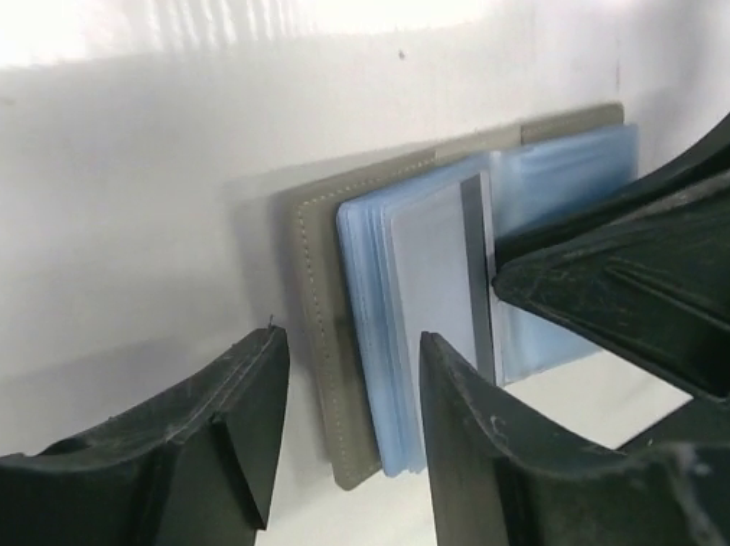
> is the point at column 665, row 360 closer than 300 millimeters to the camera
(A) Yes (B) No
A
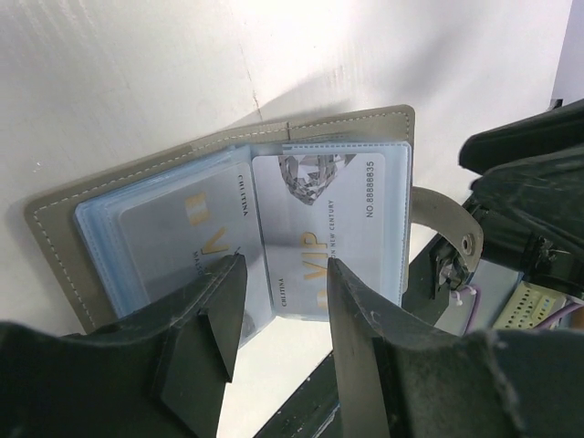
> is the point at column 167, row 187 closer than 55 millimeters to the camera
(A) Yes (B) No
B
